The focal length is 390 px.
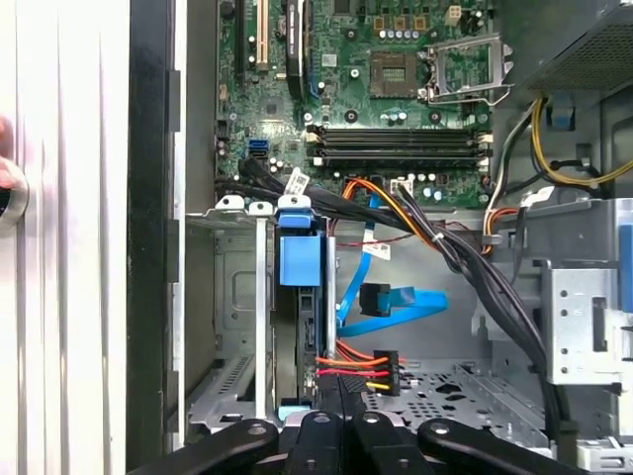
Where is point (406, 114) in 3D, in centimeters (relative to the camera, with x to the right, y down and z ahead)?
(8.3, -11.4, 35.2)

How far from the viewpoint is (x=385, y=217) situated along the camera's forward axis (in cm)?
29.6

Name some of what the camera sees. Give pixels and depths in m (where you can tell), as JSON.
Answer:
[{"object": "disk", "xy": [299, 261], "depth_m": 0.208}, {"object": "light-blue cable", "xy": [396, 315]}]

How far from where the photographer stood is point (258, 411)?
0.687 feet

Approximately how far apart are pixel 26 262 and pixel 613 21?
495mm

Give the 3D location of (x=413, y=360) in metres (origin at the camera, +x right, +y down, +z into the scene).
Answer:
(0.093, 0.110, 0.364)

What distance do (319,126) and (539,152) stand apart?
0.604 feet

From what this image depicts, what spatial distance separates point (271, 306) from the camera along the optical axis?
8.40 inches

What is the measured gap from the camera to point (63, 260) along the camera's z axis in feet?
1.22

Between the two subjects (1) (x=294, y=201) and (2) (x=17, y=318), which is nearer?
(1) (x=294, y=201)

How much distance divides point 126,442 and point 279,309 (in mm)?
99

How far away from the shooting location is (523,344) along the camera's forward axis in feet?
0.78

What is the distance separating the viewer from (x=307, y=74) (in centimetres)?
31.0

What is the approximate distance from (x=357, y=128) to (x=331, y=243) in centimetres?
16.2

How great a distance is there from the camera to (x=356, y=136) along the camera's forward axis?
0.34 metres

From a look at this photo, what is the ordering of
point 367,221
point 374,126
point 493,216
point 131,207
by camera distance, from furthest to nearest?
point 374,126
point 493,216
point 367,221
point 131,207

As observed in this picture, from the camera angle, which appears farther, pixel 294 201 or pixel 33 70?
pixel 33 70

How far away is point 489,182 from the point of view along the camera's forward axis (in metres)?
0.34
